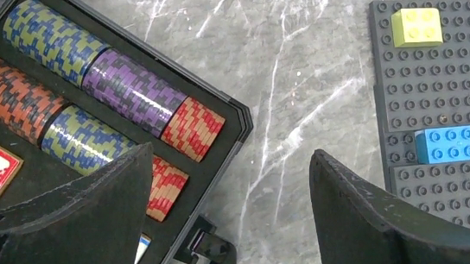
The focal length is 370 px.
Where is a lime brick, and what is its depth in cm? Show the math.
Pixel: (416, 22)
Endpoints: (392, 28), (440, 26)
Apparent span = sqrt((440 - 392)^2 + (28 - 26)^2) = 48 px
Actual span: about 4.3 cm
Distance from the camera = focal length * actual span / apparent span = 370 * 4.3 / 48 = 33.1 cm
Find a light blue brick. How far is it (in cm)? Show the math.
Pixel: (459, 143)
Endpoints: (452, 127), (455, 161)
Apparent span = sqrt((455 - 452)^2 + (161 - 127)^2) = 34 px
Actual span: about 3.1 cm
Distance from the camera = focal length * actual span / apparent span = 370 * 3.1 / 34 = 33.7 cm
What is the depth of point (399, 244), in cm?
6.4
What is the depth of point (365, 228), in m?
0.080
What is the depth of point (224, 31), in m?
0.353
